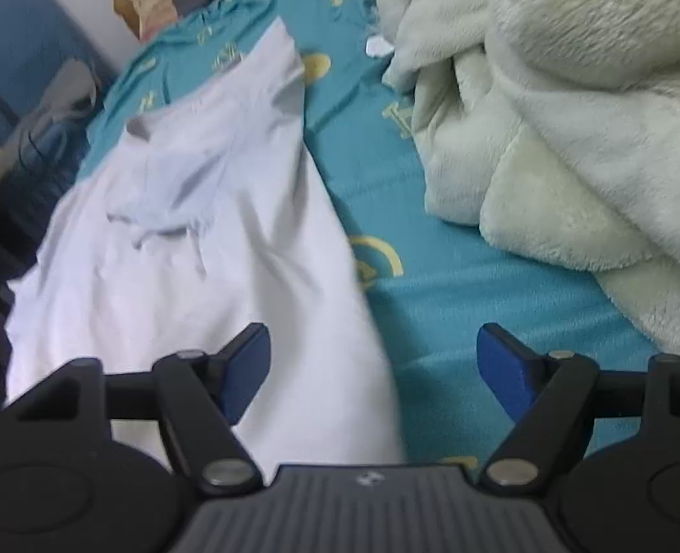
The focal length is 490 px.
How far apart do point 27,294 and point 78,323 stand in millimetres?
196

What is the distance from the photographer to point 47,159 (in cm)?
107.5

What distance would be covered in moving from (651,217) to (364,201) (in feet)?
0.83

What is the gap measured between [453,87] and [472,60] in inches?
2.16

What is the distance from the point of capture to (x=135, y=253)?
1.536ft

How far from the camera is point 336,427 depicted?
0.26 metres

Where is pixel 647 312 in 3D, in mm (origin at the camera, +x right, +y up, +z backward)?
(131, -19, -179)

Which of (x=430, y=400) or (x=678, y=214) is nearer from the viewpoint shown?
(x=678, y=214)

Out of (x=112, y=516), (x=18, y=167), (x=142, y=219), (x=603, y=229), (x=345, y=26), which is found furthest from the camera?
(x=18, y=167)

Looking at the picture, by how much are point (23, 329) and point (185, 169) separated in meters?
0.33

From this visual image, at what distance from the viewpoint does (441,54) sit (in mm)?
270

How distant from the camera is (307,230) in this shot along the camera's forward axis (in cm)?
35.0

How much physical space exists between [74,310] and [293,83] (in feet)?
1.13

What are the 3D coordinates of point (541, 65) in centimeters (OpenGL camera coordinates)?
(7.6, 7.8, -16.0)

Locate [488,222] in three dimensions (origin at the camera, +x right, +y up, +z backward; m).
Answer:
(0.078, 0.028, -0.247)

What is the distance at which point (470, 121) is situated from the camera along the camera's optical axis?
245mm

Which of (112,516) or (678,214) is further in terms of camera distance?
(678,214)

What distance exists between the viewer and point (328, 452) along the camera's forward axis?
0.825 ft

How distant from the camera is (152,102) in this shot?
0.74 metres

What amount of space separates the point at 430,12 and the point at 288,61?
270 mm

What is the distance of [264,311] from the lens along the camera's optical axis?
0.33 metres

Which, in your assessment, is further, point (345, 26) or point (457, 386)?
point (345, 26)

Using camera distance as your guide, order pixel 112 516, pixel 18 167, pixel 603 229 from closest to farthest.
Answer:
pixel 112 516 → pixel 603 229 → pixel 18 167
